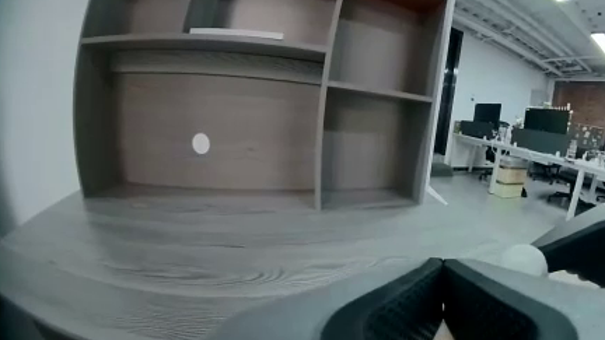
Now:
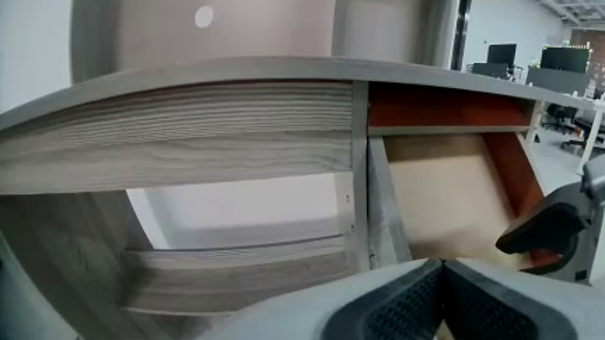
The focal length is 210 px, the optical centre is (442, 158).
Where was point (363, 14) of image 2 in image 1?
[348, 143]
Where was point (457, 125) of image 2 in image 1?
hidden
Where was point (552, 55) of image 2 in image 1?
[535, 116]
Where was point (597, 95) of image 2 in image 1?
[578, 155]
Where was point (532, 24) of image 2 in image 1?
[517, 79]
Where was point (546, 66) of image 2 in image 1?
[530, 127]
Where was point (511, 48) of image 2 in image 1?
[497, 107]
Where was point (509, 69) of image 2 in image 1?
[494, 127]
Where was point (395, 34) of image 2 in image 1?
[378, 159]
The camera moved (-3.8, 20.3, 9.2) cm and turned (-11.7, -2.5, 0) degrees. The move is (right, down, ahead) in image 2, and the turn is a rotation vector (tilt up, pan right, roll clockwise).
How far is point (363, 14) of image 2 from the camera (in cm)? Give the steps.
In image 1: (348, 143)
Lens distortion: too large to triangulate
Depth ~ 43.4 cm
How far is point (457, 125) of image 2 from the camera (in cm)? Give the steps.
In image 1: hidden, so can't triangulate
Depth ~ 20.4 cm
